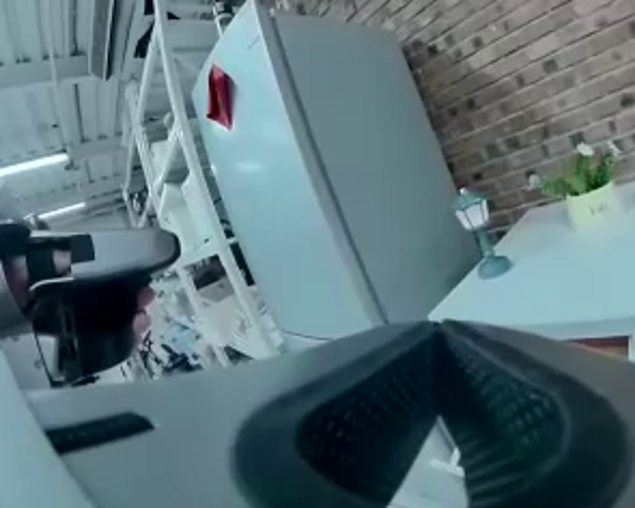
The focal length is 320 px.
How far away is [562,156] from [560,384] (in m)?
0.958

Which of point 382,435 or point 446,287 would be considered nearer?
point 382,435

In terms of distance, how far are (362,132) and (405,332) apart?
29.91 inches

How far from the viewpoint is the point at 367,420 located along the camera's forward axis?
3.31 inches

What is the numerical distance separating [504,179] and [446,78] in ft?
1.316

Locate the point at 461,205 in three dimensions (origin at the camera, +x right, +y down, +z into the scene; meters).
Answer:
(0.272, -0.086, 0.579)

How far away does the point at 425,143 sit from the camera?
36.52 inches

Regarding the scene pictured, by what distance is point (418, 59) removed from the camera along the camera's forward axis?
3.124ft

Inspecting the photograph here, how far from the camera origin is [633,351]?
346 millimetres

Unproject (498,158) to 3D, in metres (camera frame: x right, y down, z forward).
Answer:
(0.561, -0.289, 0.881)

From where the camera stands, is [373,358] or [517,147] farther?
[517,147]

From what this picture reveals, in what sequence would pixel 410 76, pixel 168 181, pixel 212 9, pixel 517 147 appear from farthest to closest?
1. pixel 168 181
2. pixel 212 9
3. pixel 410 76
4. pixel 517 147

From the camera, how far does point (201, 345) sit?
2182 millimetres

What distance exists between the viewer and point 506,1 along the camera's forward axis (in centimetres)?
62.7

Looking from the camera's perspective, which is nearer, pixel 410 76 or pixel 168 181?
pixel 410 76

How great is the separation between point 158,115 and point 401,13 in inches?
60.28

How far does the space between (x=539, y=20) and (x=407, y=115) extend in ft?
1.617

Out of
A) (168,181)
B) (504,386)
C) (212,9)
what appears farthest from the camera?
(168,181)

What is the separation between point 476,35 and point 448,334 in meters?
1.032

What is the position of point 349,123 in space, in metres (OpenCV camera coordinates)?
(0.067, -0.316, 0.762)

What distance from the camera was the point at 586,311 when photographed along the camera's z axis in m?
0.342

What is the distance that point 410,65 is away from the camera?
991 millimetres

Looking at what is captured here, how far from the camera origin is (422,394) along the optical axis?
107 mm
